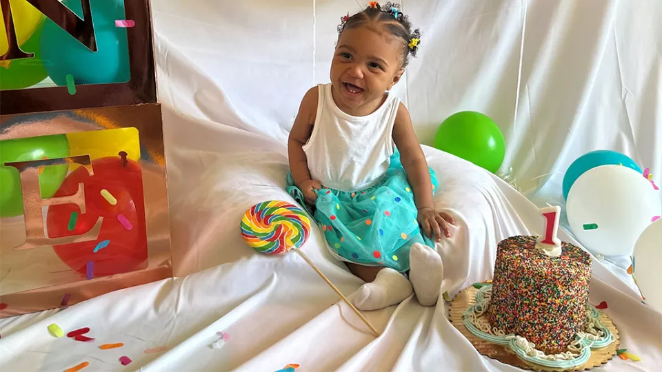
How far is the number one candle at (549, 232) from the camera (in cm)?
123.0
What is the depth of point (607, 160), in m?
2.016
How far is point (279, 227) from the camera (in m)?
1.436
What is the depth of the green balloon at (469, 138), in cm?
219.9
